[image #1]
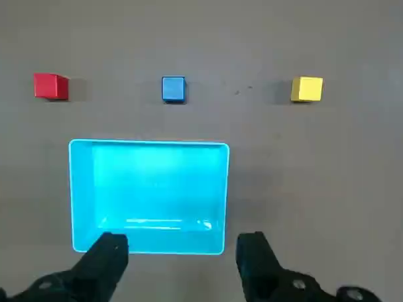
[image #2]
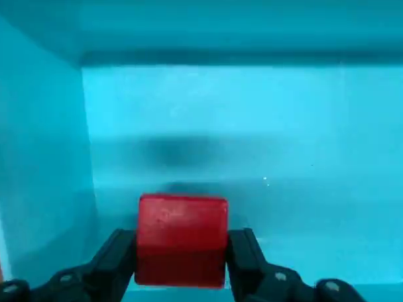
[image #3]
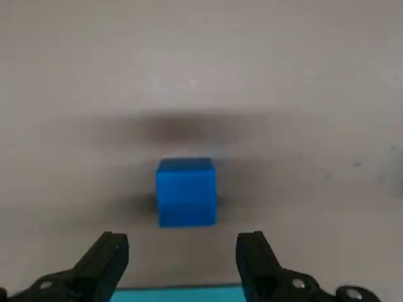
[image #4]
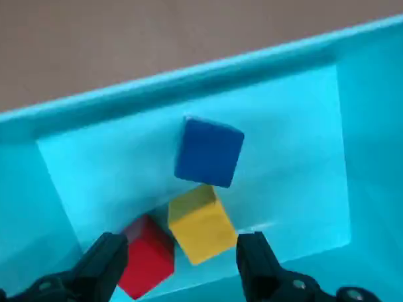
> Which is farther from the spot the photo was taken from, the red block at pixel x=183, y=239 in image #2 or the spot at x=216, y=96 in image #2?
spot at x=216, y=96 in image #2
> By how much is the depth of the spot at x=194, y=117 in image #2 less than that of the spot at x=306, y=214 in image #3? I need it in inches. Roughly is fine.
2
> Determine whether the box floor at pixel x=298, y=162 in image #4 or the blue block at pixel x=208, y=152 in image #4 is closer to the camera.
blue block
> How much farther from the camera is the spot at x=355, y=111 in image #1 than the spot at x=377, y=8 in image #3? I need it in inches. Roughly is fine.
15
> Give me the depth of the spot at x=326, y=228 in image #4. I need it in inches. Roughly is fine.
12
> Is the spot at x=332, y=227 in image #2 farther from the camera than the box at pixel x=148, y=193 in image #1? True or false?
false
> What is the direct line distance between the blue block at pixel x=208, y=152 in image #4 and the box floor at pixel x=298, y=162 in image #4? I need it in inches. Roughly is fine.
5
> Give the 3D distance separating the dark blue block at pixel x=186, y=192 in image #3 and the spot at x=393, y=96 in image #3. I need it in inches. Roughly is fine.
9
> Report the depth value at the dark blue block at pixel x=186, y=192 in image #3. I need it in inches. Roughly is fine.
8
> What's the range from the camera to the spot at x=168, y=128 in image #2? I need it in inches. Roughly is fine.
8
